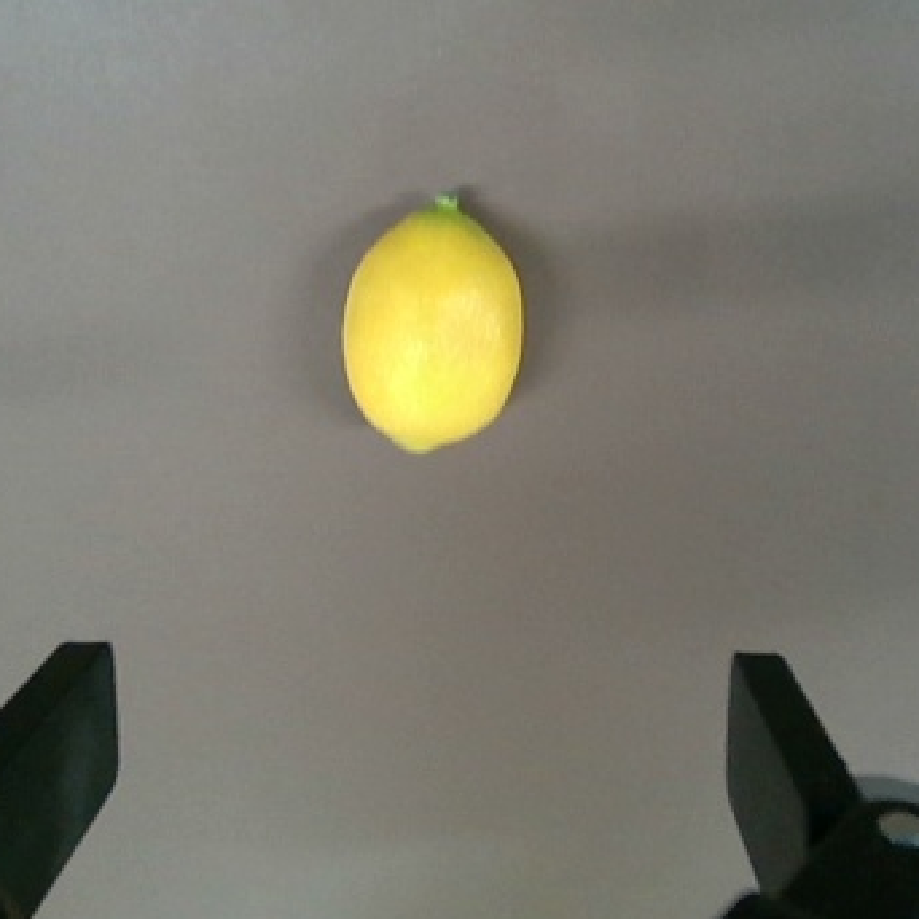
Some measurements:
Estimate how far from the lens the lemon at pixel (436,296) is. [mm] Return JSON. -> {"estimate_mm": 338}
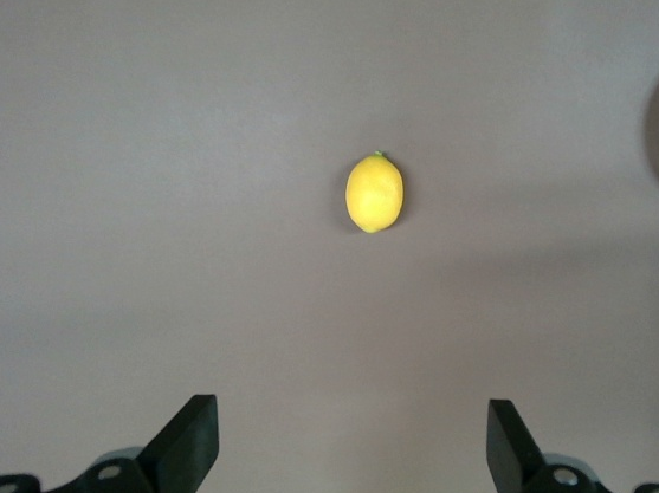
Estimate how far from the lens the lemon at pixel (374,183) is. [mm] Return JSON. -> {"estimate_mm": 485}
